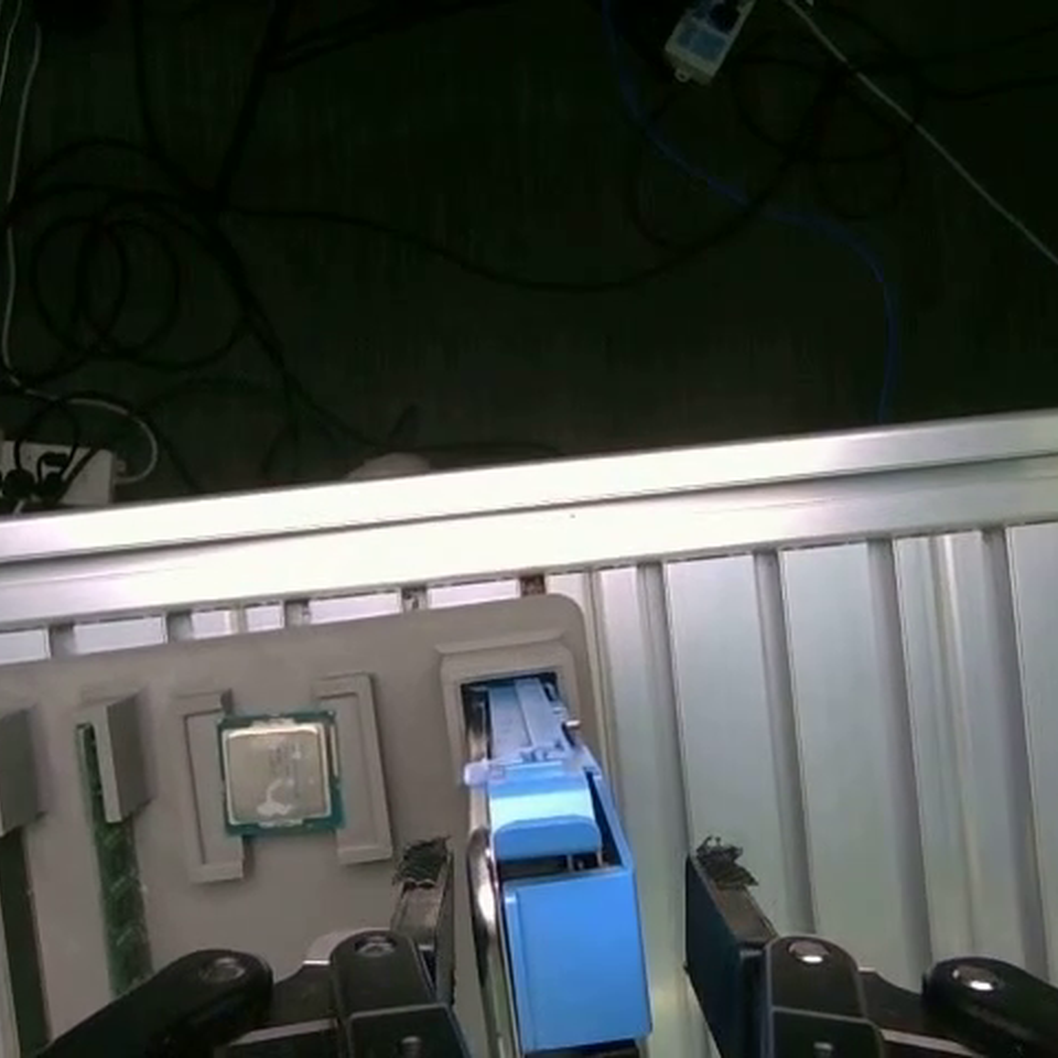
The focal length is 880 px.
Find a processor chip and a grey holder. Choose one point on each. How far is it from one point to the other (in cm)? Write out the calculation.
Processor chip: at (278, 772), depth ≈ 27.1 cm
Grey holder: at (58, 686), depth ≈ 27.9 cm
Offset in the image plane ≈ 7.8 cm
Depth offset = 27.9 - 27.1 = 0.8 cm
Straight-line distance = sqrt(offset in the image plane^2 + depth offset^2) = sqrt(7.8^2 + 0.8^2) = 7.8 cm
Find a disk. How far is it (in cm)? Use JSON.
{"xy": [556, 893], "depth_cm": 13.4}
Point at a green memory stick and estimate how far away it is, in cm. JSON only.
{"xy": [124, 884], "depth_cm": 27.1}
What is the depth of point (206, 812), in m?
0.274
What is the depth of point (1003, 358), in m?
1.118
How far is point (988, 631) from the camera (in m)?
0.295
